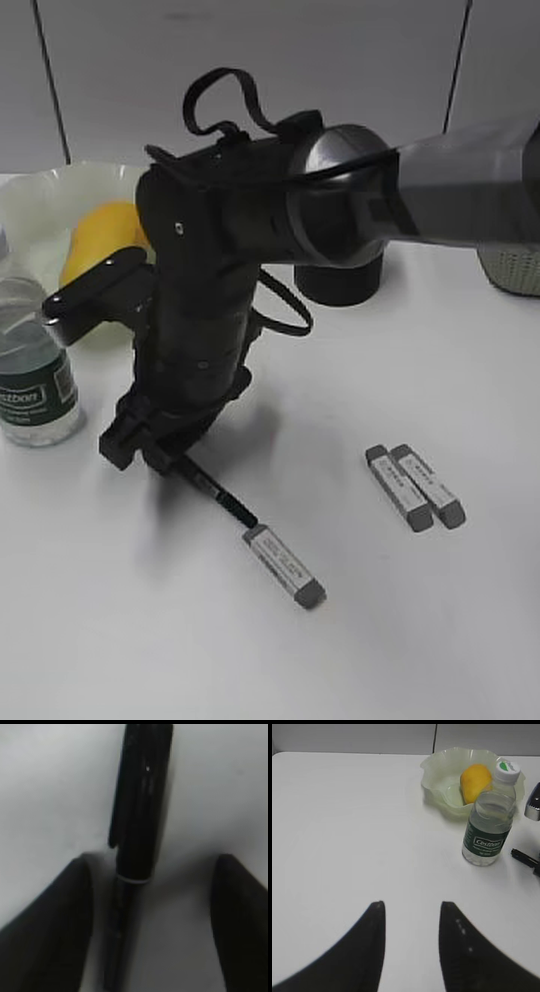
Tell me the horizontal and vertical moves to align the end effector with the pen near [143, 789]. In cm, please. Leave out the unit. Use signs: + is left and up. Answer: 0.2, 3.6
